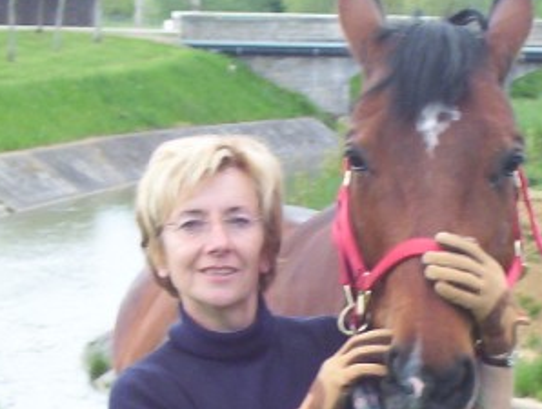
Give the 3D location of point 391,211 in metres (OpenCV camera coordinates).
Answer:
(0.22, 0.01, 3.02)

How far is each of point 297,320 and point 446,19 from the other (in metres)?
0.83

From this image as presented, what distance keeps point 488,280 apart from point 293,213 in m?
4.12

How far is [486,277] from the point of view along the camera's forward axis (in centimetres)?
276

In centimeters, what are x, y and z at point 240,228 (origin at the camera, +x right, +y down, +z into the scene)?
(-5, 4, 288)

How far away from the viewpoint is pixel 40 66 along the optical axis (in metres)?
48.5

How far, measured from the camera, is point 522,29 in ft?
11.2

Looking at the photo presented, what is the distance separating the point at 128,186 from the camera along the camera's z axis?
1525 inches

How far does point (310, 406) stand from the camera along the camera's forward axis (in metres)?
2.64

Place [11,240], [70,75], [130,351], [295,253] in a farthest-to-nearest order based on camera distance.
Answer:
1. [70,75]
2. [11,240]
3. [130,351]
4. [295,253]

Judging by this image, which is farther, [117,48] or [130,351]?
[117,48]

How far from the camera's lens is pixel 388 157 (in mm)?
3081

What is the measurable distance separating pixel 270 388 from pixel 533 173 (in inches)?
747

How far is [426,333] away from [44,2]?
65.7m

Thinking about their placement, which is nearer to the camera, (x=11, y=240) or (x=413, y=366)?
(x=413, y=366)

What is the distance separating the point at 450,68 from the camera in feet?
10.2

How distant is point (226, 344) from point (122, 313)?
349 centimetres

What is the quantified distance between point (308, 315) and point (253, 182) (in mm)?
933

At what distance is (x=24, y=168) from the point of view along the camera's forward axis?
35.7 meters

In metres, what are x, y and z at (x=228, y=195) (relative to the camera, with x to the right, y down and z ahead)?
(-0.07, -0.02, 2.88)

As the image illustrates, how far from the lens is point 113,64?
4979 cm

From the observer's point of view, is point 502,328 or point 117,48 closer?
point 502,328

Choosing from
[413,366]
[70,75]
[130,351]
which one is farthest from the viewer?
[70,75]
